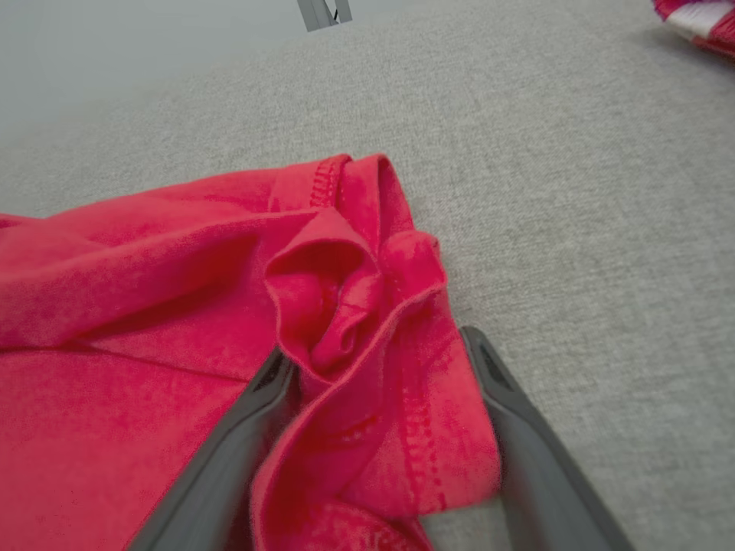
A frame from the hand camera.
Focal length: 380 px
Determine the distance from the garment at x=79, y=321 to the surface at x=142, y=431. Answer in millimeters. approximately 39 mm
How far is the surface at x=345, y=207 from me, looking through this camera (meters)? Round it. approximately 0.11 m
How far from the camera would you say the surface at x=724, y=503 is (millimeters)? approximately 64 mm
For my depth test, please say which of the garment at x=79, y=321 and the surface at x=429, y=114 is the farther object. the surface at x=429, y=114
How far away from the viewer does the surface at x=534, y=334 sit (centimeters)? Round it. approximately 9 cm
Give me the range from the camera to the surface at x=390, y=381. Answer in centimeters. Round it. approximately 8 cm
